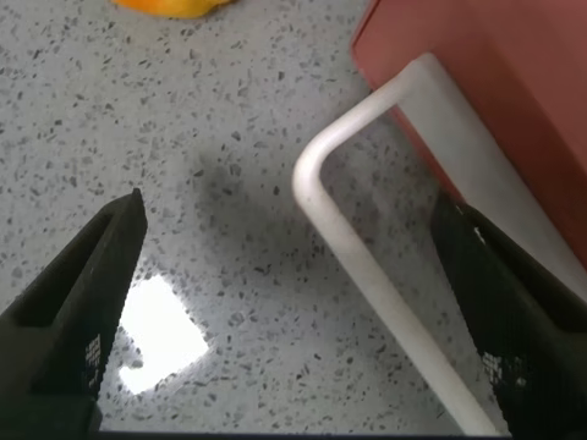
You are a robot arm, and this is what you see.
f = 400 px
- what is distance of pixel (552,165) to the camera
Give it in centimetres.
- 10.3 cm.
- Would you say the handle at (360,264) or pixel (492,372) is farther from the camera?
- The handle at (360,264).
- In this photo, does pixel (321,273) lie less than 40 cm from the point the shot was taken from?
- Yep.
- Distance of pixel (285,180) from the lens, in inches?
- 6.7 in.
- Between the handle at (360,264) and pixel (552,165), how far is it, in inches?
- 2.2 in.
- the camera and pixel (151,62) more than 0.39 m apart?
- Nope.
